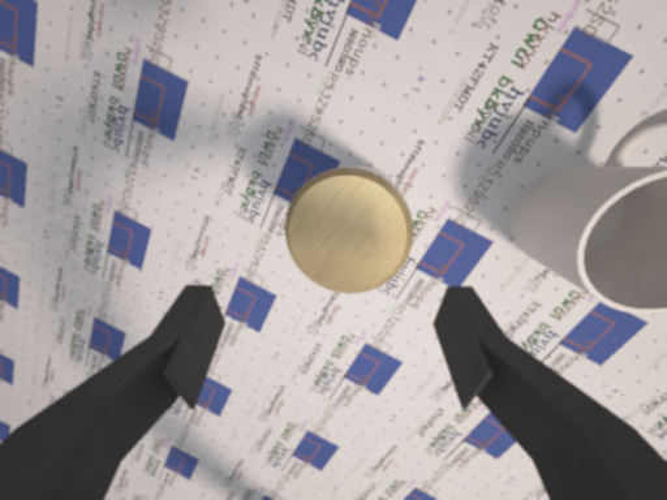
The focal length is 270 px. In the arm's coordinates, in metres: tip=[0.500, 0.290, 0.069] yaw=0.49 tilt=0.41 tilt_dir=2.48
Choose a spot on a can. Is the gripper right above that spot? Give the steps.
Can: pixel (349, 229)
Going straight down, the gripper lands at: (347, 256)
Gap right in the picture ~ 0.002 m
Gap up in the picture ~ 0.016 m
Picture right, in the arm's axes = (cos(yaw), sin(yaw)) = (cos(0.49), sin(0.49)) = (0.882, 0.471)
Picture up, in the arm's axes = (-sin(yaw), cos(yaw)) = (-0.471, 0.882)
Move = gap right * picture right + gap up * picture up = 0.002 * (0.882, 0.471) + 0.016 * (-0.471, 0.882) = (-0.006, 0.015) m
New position = tip + move = (0.500, 0.290) + (-0.006, 0.015) = (0.494, 0.305) m
Length of the move = sqrt((-0.006)**2 + 0.015**2) = 0.016 m
Lined up (within 0.02 m)? 0.016 < 0.02, so yes
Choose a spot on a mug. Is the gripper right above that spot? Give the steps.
Mug: pixel (618, 235)
Going straight down, the gripper lands at: (347, 256)
Gap right in the picture ~ 0.210 m
Gap up in the picture ~ -0.002 m
Picture right, in the arm's axes = (cos(yaw), sin(yaw)) = (cos(0.49), sin(0.49)) = (0.882, 0.471)
Picture up, in the arm's axes = (-sin(yaw), cos(yaw)) = (-0.471, 0.882)
Move = gap right * picture right + gap up * picture up = 0.210 * (0.882, 0.471) + (-0.002) * (-0.471, 0.882) = (0.186, 0.097) m
New position = tip + move = (0.500, 0.290) + (0.186, 0.097) = (0.686, 0.387) m
Length of the move = sqrt(0.186**2 + 0.097**2) = 0.210 m
Lined up (within 0.02 m)? 0.210 >= 0.02, so no
